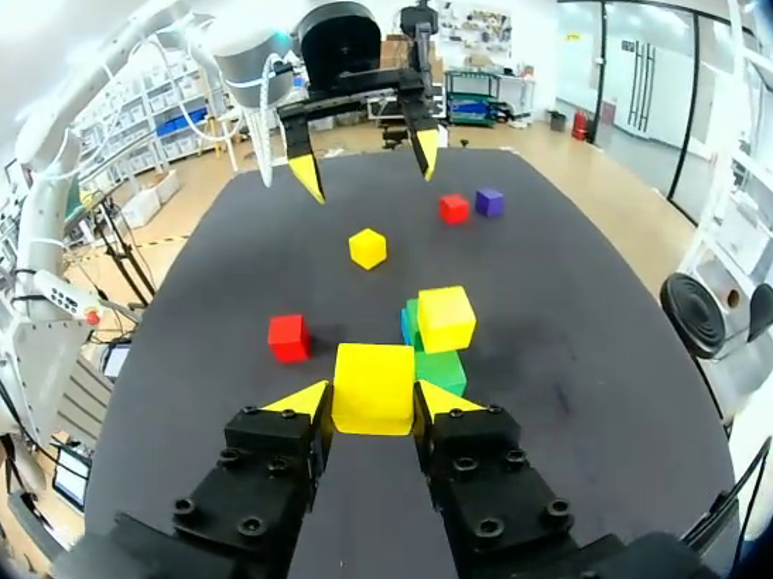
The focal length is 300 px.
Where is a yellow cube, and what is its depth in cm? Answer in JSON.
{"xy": [448, 321], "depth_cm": 17.5}
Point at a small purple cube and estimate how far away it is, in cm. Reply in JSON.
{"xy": [489, 201], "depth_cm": 40.5}
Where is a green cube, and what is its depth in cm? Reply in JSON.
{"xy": [441, 370], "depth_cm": 18.1}
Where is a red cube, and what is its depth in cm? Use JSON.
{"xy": [287, 335], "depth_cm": 24.5}
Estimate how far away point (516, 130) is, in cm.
344.9
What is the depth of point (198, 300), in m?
0.324
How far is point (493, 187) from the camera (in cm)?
49.1
